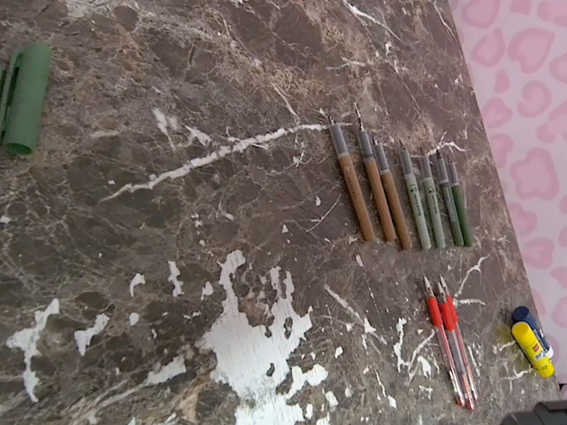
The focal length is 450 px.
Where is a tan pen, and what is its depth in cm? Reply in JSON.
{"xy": [336, 130], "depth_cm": 43.0}
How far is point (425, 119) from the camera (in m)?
0.61
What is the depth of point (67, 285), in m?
0.23
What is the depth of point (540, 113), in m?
0.80
